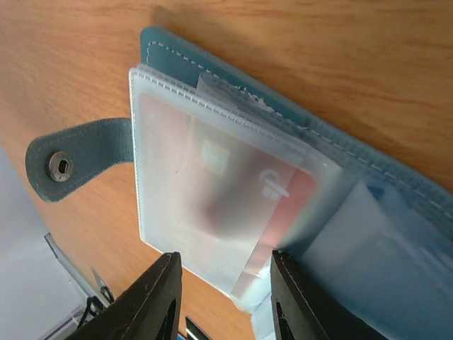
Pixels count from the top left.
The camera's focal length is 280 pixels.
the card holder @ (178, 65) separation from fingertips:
6.7 cm.
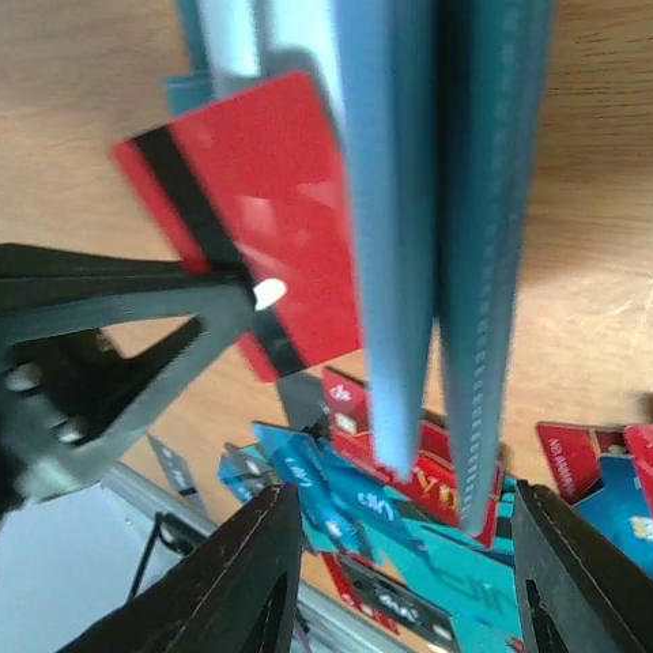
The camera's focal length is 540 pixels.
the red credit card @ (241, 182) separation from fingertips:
9.2 cm.
